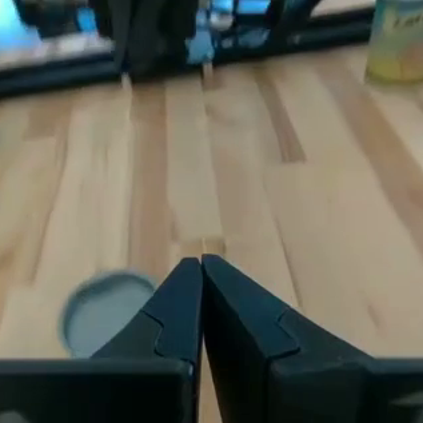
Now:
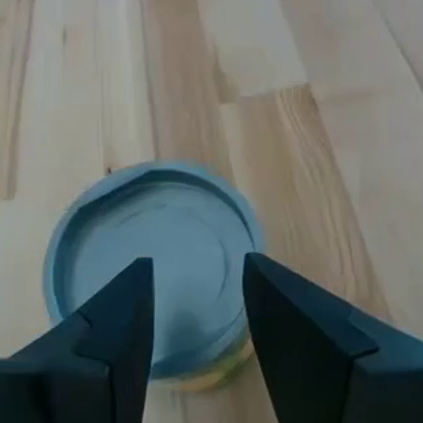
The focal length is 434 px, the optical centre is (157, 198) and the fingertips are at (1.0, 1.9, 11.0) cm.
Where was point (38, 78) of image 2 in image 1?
[60, 210]
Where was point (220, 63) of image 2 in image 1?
[175, 217]
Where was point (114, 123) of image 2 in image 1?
[105, 243]
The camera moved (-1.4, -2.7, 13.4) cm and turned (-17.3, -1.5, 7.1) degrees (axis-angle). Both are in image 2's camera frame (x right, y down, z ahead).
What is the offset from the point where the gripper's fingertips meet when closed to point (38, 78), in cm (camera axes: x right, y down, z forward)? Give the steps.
In image 1: (60, 210)
Lens distortion: small
With the camera's turn undone = (60, 210) rotated by (17.3, 1.5, -7.1) degrees = (63, 88)
Parallax in x = 63 - 38 = 25 px
Pixels from centre = 63 - 157 = -94 px
Depth = (focal length * move right - pixels from centre * move ahead) / parallax = (434 * (-1.4) - (-94) * 13.4) / 25 = (-607.6 - (-1259.6)) / 25 = 652 / 25 = 26.1 cm
Right of the camera = (x - centre x) * depth / focal length = (38 - 157) * 26.1 / 434 = -7.2 cm
Down from the camera = (y - centre y) * depth / focal length = (78 - 198) * 26.1 / 434 = -7.2 cm
Offset = (right, down, depth) - fingertips = (-7.2, -7.2, 26.1) - (1.0, 1.9, 11.0) = (-8.2, -9.1, 15.1) cm
Between the fingers? no
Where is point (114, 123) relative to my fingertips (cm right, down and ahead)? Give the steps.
In image 1: (105, 243)
Lens distortion: small
With the camera's turn undone = (105, 243) rotated by (17.3, 1.5, -7.1) degrees = (114, 117)
Parallax in y = 117 - 123 = -6 px, too small to triangulate
Estimated depth: about 22.8 cm
Right of the camera = (x - centre x) * depth / focal length = (114 - 157) * 22.8 / 434 = -2.3 cm
Down from the camera = (y - centre y) * depth / focal length = (123 - 198) * 22.8 / 434 = -3.9 cm
Offset = (right, down, depth) - fingertips = (-2.3, -3.9, 22.8) - (1.0, 1.9, 11.0) = (-3.3, -5.8, 11.8) cm
Between the fingers? no
